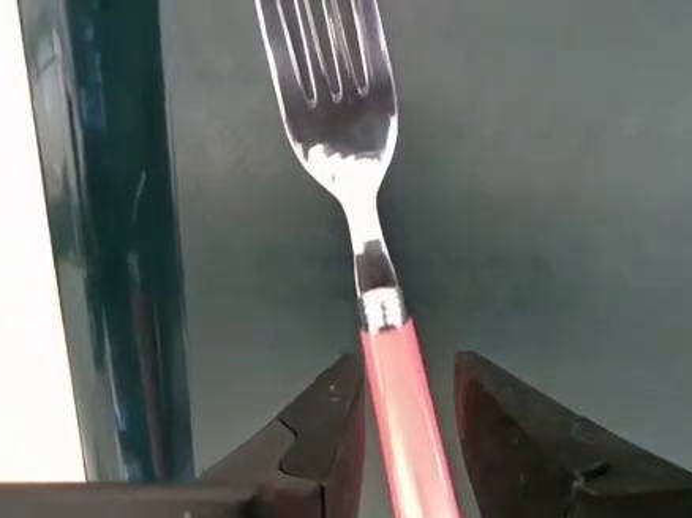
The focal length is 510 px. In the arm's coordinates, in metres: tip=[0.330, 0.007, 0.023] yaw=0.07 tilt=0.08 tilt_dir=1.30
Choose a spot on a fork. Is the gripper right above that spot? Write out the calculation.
Fork: at (378, 308)
Where the gripper would land: (397, 346)
Gap right in the picture ~ -0.004 m
Gap up in the picture ~ 0.008 m
Picture right, in the arm's axes = (cos(yaw), sin(yaw)) = (cos(0.07), sin(0.07)) = (0.998, 0.070)
Picture up, in the arm's axes = (-sin(yaw), cos(yaw)) = (-0.070, 0.998)
Move = gap right * picture right + gap up * picture up = -0.004 * (0.998, 0.070) + 0.008 * (-0.070, 0.998) = (-0.005, 0.008) m
Goal = tip + move = (0.330, 0.007) + (-0.005, 0.008) = (0.325, 0.015) m
Distance to move = sqrt((-0.005)**2 + 0.008**2) = 0.009 m
Lined up (within 0.02 m)? 0.009 < 0.02, so yes
